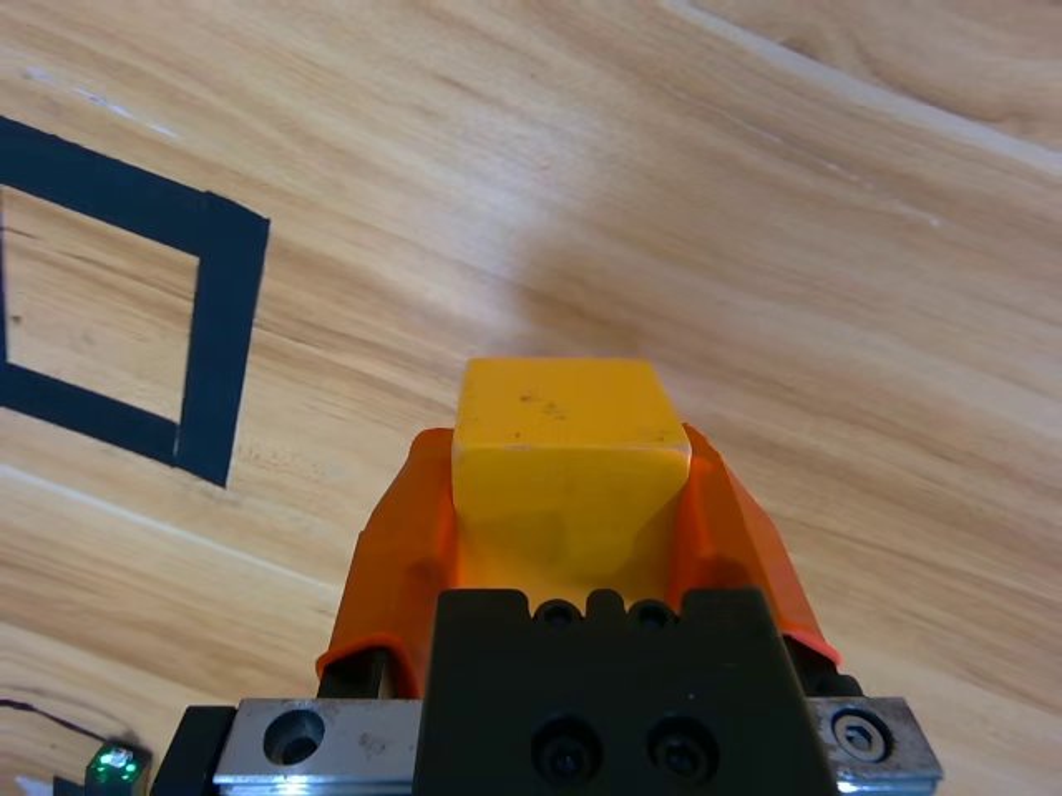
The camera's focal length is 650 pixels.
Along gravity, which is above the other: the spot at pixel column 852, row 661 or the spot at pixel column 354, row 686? the spot at pixel column 354, row 686
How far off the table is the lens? 7.1 in
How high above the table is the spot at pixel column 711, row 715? 5.2 in
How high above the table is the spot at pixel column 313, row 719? 5.1 in
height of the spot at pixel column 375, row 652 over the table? 4.6 in
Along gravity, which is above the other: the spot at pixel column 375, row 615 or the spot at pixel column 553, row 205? the spot at pixel column 375, row 615
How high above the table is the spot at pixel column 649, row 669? 5.0 in
